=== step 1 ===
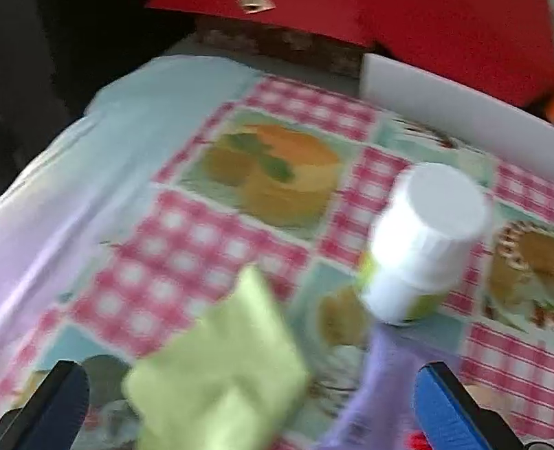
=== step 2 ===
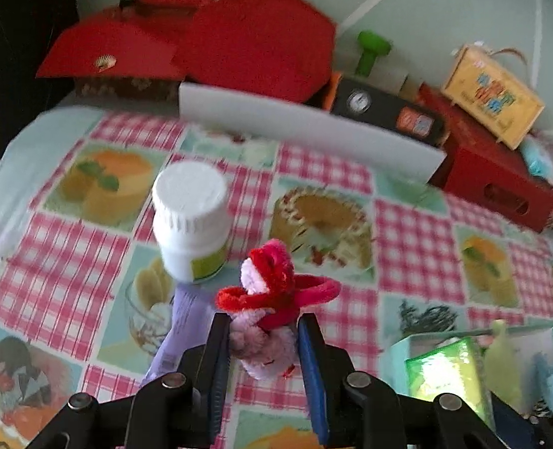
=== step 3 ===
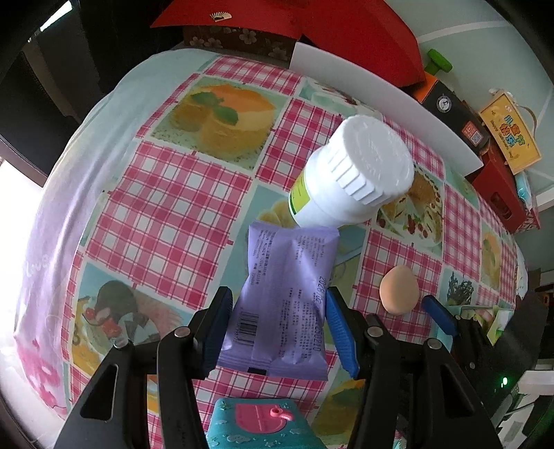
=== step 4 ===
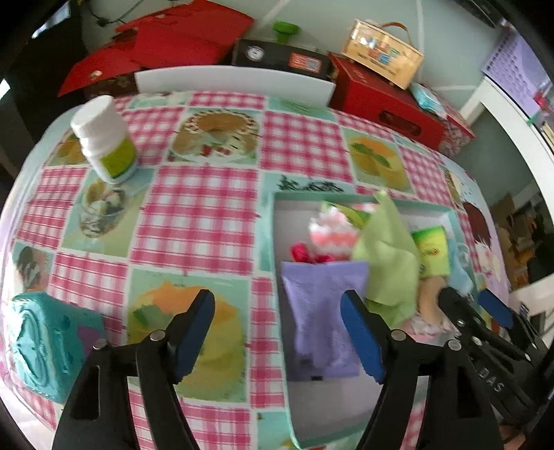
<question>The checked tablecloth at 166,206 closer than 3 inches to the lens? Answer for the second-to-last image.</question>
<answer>No</answer>
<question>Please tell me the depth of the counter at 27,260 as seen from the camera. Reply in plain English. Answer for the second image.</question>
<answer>I'd estimate 9.0 inches.</answer>
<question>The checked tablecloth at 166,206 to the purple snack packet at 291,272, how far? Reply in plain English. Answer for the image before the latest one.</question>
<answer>Approximately 4.8 inches.</answer>
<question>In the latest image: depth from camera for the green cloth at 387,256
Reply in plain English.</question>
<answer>Estimated at 6.8 inches.</answer>
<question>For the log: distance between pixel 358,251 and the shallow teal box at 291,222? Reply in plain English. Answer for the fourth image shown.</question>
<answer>About 2.9 inches.</answer>
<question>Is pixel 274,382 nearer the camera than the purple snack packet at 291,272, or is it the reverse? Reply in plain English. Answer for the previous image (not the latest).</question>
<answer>The purple snack packet at 291,272, I think.</answer>
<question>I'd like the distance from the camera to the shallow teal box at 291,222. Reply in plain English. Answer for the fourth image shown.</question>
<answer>That's 8.5 inches.</answer>
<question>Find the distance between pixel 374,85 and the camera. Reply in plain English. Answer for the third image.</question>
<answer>Somewhere near 9.4 inches.</answer>
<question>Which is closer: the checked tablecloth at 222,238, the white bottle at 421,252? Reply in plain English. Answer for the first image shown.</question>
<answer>The nearer one is the white bottle.</answer>
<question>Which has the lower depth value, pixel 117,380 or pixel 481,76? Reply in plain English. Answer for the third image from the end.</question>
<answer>Pixel 117,380, by the look of it.</answer>
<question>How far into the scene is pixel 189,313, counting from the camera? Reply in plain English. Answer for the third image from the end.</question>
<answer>Depth: 9.1 inches.</answer>
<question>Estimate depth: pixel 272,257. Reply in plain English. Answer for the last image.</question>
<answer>Close to 6.6 inches.</answer>
